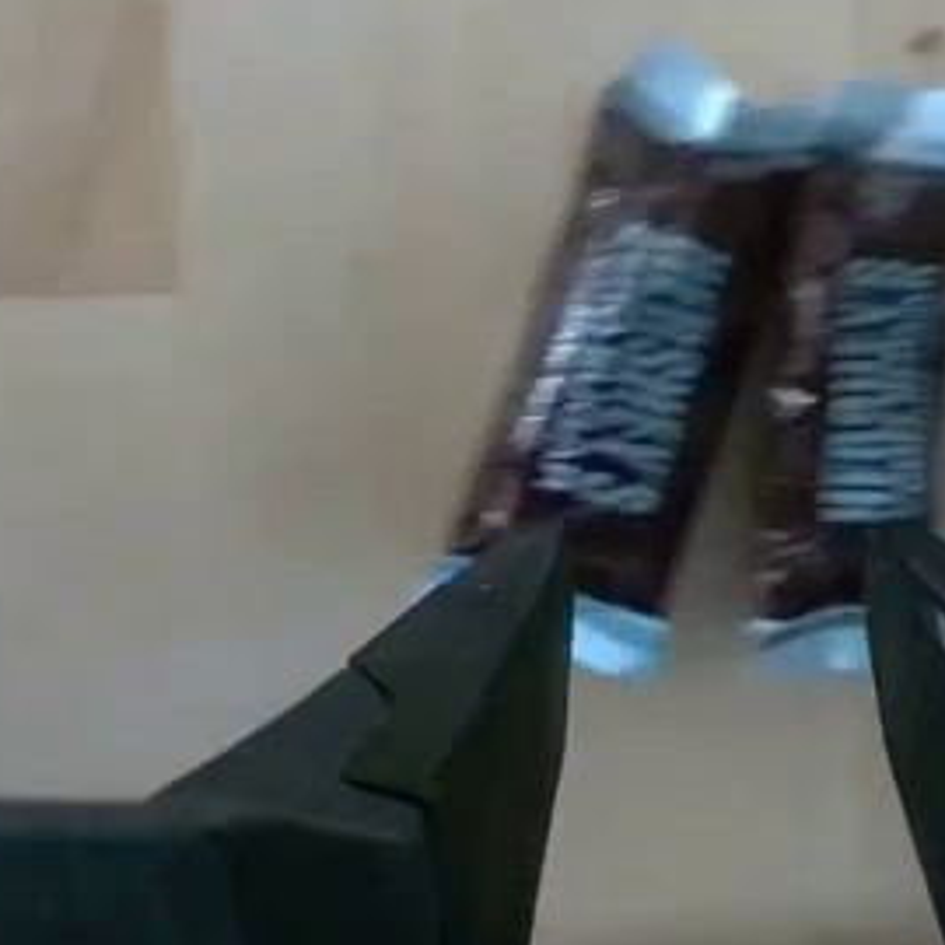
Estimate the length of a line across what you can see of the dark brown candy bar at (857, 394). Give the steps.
Physical size ≈ 7.6 cm
Edges: (802, 663), (919, 93)
Apparent size = √((919 − 802)² + (663 − 93)²) = 582 px
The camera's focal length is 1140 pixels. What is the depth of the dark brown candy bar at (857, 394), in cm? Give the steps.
Distance = focal length × physical size / apparent size = 1140 × 7.6 / 582 = 14.9 cm
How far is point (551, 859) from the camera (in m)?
0.160
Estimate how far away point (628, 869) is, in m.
0.162
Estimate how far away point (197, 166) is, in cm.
14.0
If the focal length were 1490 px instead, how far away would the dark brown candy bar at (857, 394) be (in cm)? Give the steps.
Distance = focal length × physical size / apparent size = 1490 × 7.6 / 582 = 19.5 cm
